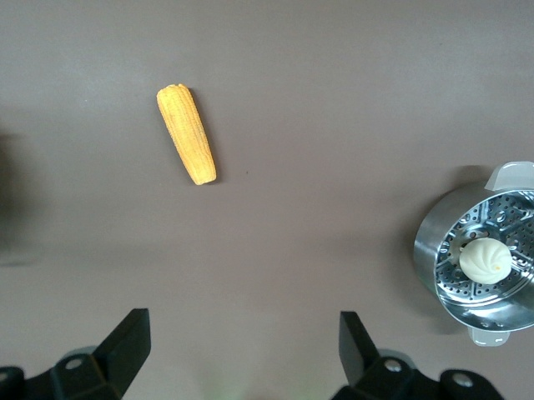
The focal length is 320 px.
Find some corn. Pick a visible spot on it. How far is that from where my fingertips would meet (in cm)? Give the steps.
Where the fingertips would meet: pixel (247, 318), depth ≈ 16.4 cm
Corn: pixel (178, 112), depth ≈ 47.3 cm
Forward = object depth - fingertip depth = 47.3 - 16.4 = 30.9 cm
Right of the fingertips ≈ -12.1 cm
Down from the fingertips ≈ -19.1 cm
Straight-line distance = √(forward² + right² + down²) = √(30.9² + (-12.1)² + (-19.1)²) = 38.3 cm
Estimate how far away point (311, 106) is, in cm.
51.2
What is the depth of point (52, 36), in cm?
48.8
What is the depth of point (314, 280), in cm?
58.6
